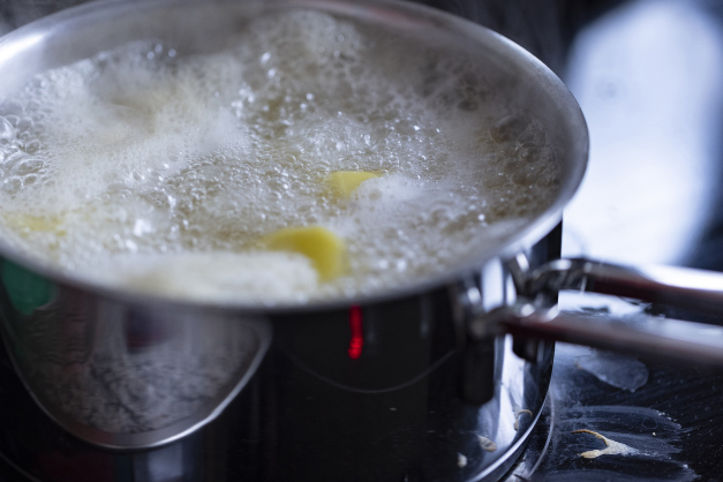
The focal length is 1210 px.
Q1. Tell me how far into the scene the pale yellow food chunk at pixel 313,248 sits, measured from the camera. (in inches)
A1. 12.4 inches

